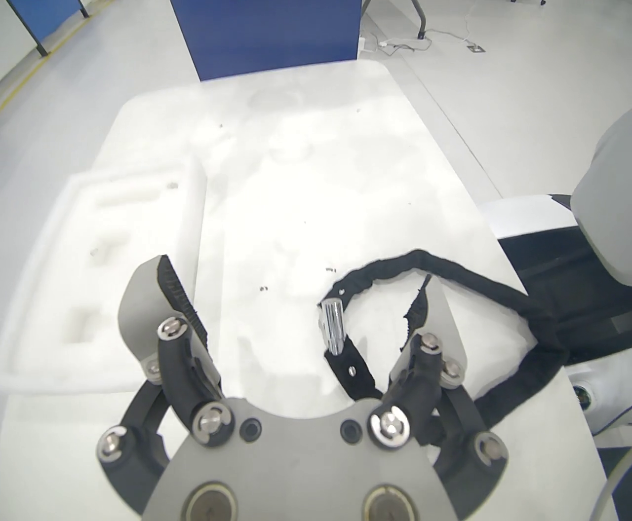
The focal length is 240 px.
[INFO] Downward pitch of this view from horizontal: 61°
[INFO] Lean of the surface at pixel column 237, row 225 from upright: 90°
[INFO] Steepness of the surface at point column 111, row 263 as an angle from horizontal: 2°
